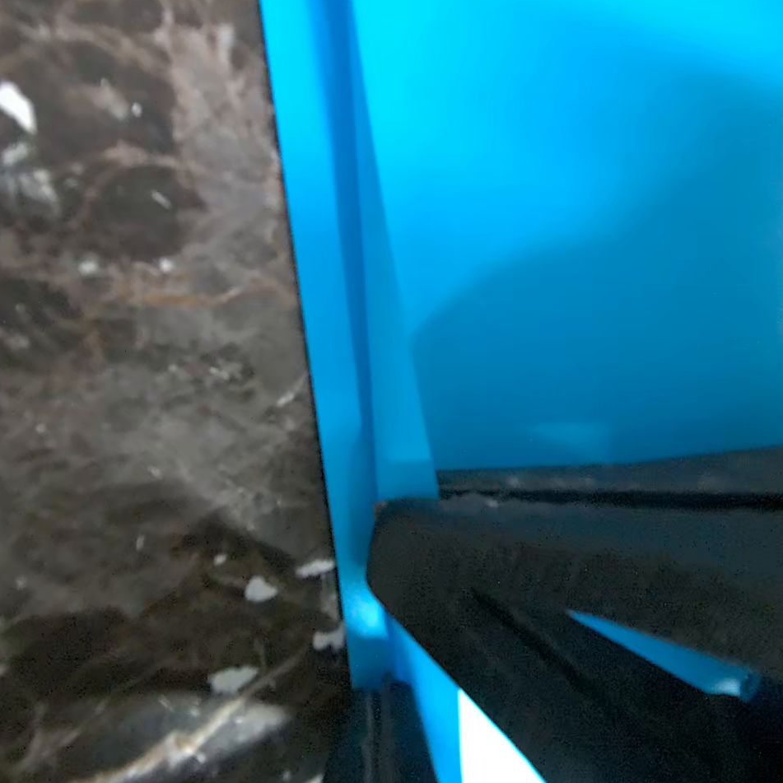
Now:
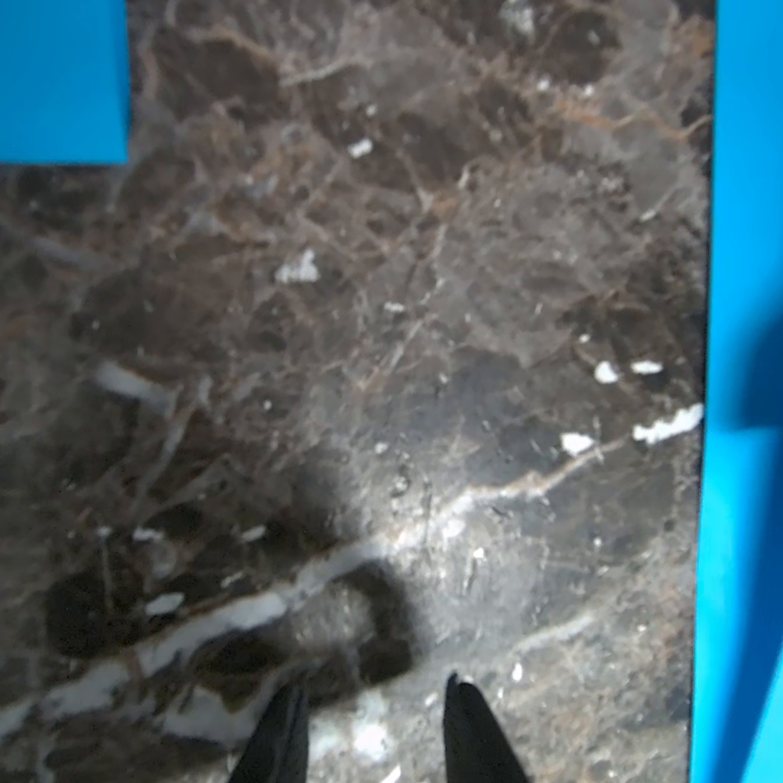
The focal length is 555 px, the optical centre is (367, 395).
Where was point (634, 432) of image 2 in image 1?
[314, 642]
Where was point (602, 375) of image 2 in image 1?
[255, 594]
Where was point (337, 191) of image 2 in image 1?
out of view
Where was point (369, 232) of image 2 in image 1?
out of view
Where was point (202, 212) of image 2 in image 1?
out of view
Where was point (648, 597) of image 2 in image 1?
out of view
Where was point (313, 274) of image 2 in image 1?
out of view
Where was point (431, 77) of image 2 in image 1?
out of view
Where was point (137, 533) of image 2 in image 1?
out of view
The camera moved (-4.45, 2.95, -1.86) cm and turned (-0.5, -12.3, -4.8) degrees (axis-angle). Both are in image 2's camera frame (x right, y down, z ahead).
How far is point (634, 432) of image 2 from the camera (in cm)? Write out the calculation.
Match in image 1: (314, 642)
Lens distortion: small, but non-square pixels can throw off triangulation
Depth by eye ≈ 10.7 cm
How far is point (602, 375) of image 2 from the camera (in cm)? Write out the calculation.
Match in image 1: (255, 594)
Lens distortion: small, but non-square pixels can throw off triangulation
Depth by eye ≈ 10.2 cm
